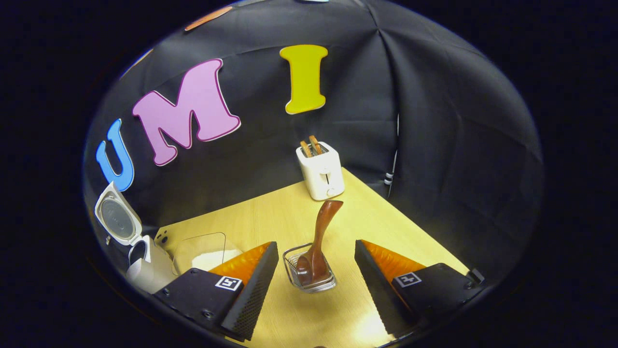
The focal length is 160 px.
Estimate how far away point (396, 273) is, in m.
0.073
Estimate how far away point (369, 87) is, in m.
0.460
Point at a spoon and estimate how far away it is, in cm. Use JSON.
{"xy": [318, 246], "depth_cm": 23.9}
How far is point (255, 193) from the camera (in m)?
0.633
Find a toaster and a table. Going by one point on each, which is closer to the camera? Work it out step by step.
Toaster: at (321, 171), depth ≈ 46.1 cm
Table: at (386, 222), depth ≈ 37.3 cm
Compare the depths: 37.3 < 46.1
Closer to the camera: table
